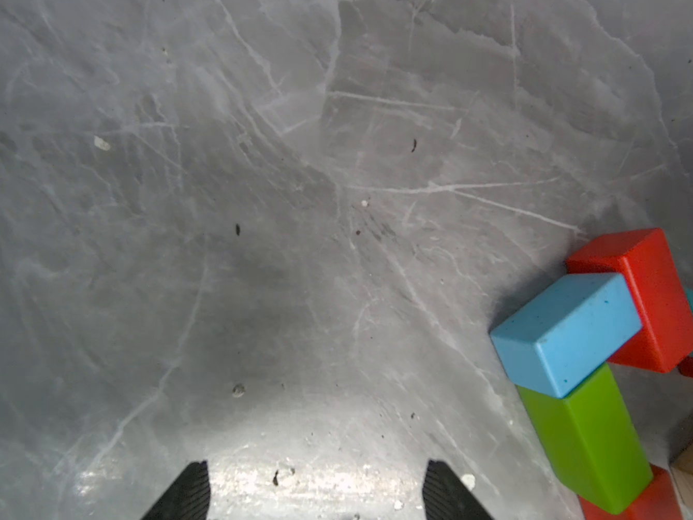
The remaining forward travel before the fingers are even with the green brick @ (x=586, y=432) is 47 mm.
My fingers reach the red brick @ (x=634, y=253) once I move 142 mm to the right, 26 mm up and 87 mm forward.
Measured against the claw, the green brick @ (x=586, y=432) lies right.
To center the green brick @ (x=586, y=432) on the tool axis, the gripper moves 114 mm to the right and 38 mm down.
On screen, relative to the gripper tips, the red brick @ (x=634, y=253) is higher.
